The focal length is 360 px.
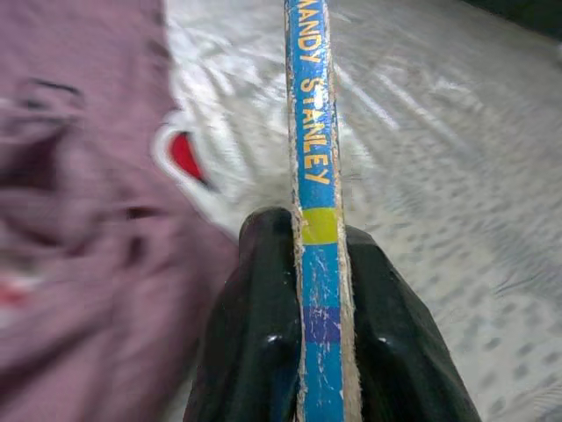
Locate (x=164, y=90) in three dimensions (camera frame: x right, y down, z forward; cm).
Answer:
(-10.7, -10.6, 32.1)

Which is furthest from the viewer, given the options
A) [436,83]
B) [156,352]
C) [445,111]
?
[436,83]

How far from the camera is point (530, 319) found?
0.24 m

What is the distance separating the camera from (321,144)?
0.245ft

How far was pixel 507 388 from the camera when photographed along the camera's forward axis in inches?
7.65

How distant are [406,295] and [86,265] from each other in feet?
0.37

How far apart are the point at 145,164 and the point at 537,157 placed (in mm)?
458

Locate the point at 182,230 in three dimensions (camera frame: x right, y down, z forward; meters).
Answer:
(-0.042, 0.009, 0.148)

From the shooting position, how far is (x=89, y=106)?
0.26 m

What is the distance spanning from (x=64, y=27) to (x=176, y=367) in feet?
1.27

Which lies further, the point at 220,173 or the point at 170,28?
the point at 170,28

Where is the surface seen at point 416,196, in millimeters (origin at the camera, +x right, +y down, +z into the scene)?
(121, -11, 322)

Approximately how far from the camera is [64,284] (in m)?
0.12

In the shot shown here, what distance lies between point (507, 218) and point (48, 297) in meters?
0.35

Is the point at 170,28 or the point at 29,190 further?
the point at 170,28

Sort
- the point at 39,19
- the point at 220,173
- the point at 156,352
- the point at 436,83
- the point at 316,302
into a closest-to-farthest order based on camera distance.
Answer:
the point at 316,302 → the point at 156,352 → the point at 220,173 → the point at 39,19 → the point at 436,83

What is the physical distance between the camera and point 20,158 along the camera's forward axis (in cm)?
13.7

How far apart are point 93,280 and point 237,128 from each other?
0.808ft

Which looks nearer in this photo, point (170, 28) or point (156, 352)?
point (156, 352)

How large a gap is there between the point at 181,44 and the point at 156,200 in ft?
1.33

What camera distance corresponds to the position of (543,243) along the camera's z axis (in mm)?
306

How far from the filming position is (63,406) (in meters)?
0.10

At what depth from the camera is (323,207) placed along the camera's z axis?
0.222 ft
